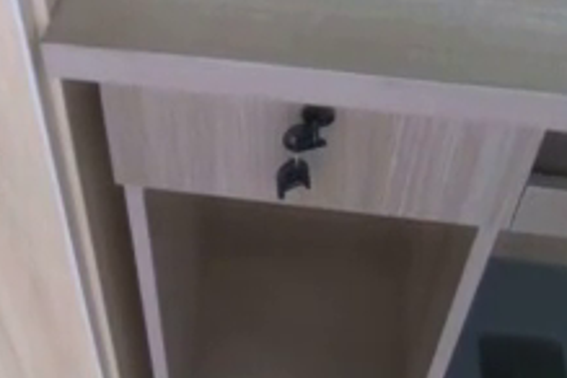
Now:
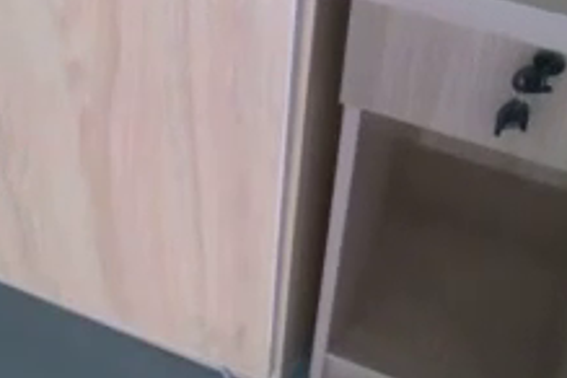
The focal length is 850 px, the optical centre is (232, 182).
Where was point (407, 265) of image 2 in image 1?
[241, 301]
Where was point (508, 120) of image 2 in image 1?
[290, 179]
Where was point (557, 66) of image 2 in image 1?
[327, 118]
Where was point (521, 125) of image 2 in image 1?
[304, 182]
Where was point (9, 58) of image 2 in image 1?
out of view
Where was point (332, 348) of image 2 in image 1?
out of view
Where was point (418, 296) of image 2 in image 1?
[257, 331]
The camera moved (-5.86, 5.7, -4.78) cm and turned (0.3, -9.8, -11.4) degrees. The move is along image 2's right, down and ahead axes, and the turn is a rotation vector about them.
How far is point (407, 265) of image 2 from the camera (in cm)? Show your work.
In image 1: (241, 301)
Lens distortion: small
With the camera's turn undone = (241, 301) rotated by (-0.3, 9.8, 11.4) degrees = (362, 321)
Shift in y = 321 − 265 = 56 px
Pixels from centre = 321 − 182 = 139 px
Depth = (focal length × move down − pixels from centre × move ahead) ÷ shift = (850 × 5.7 − 139 × (-4.78)) ÷ 56 = (4845 − (-664.42)) ÷ 56 = 5509.42 ÷ 56 = 98.4 cm
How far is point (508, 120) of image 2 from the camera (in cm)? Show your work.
In image 1: (290, 179)
Lens distortion: small
With the camera's turn undone = (290, 179) rotated by (-0.3, 9.8, 11.4) degrees = (437, 210)
Shift in y = 210 − 120 = 90 px
Pixels from centre = 210 − 182 = 28 px
Depth = (focal length × move down − pixels from centre × move ahead) ÷ shift = (850 × 5.7 − 28 × (-4.78)) ÷ 90 = (4845 − (-133.84)) ÷ 90 = 4978.84 ÷ 90 = 55.3 cm
